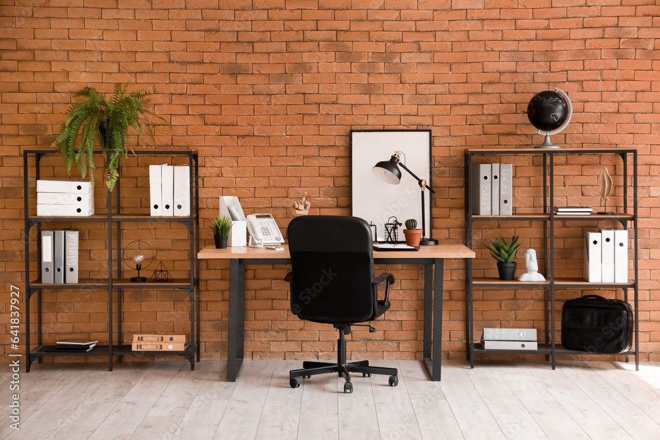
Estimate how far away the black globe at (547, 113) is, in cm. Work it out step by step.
Opposite edges: (527, 110), (568, 110)
Actual size ≈ 29.7 cm
Size in the image = 568 - 527 = 41 px
Focal length ≈ 550 px
Depth = focal length · actual size / size in the image = 550 · 29.7 / 41 = 398.4 cm
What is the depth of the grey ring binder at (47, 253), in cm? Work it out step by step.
Opposite edges: (47, 230), (47, 283)
Actual size ≈ 38.3 cm
Size in the image = 283 - 230 = 53 px
Depth = focal length · actual size / size in the image = 550 · 38.3 / 53 = 397.5 cm
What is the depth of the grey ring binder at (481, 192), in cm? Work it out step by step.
Opposite edges: (481, 163), (481, 214)
Actual size ≈ 37.1 cm
Size in the image = 214 - 163 = 51 px
Depth = focal length · actual size / size in the image = 550 · 37.1 / 51 = 400.1 cm
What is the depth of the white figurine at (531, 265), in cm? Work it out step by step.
Opposite edges: (531, 248), (531, 281)
Actual size ≈ 24.0 cm
Size in the image = 281 - 248 = 33 px
Depth = focal length · actual size / size in the image = 550 · 24.0 / 33 = 400.0 cm
